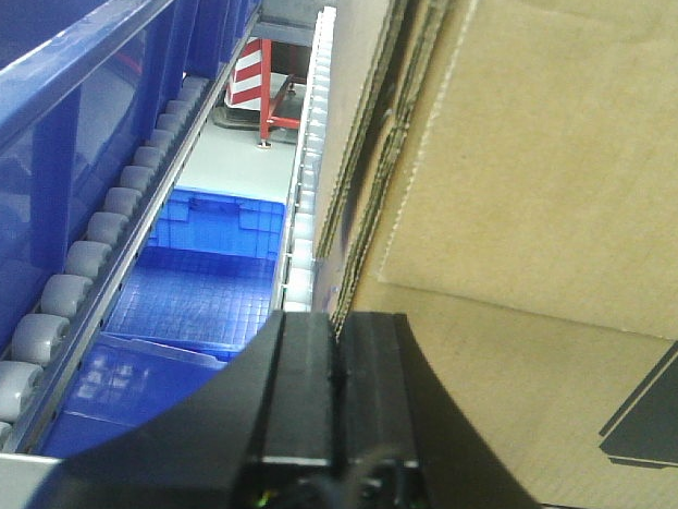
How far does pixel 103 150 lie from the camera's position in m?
0.411

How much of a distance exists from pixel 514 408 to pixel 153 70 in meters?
0.408

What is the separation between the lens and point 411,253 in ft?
0.522

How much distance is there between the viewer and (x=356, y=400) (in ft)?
0.273

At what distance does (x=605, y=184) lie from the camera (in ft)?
0.470

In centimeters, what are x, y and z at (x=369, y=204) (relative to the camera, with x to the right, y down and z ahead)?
(1.0, -1.6, 16.8)

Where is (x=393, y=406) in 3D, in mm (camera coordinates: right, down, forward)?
(8, 22, 81)

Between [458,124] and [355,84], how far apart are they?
0.084 m

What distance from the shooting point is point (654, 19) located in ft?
0.395

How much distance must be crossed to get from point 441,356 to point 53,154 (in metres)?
0.241

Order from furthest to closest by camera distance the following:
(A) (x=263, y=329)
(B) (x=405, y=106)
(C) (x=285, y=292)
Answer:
(C) (x=285, y=292)
(B) (x=405, y=106)
(A) (x=263, y=329)

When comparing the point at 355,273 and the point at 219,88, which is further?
the point at 219,88

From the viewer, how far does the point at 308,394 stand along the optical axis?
3.40 inches

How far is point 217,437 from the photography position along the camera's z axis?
2.62 inches

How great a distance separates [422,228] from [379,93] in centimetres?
4.8

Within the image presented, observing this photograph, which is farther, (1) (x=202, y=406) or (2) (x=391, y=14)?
(2) (x=391, y=14)

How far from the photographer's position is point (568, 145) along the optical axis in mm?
135

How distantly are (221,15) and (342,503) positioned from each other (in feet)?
2.317

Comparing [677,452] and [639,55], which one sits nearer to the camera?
[639,55]

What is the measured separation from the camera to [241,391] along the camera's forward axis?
8.0cm

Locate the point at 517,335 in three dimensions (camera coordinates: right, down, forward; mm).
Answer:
(65, 29, 198)

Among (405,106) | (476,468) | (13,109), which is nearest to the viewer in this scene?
(476,468)

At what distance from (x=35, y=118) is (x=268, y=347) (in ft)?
0.608
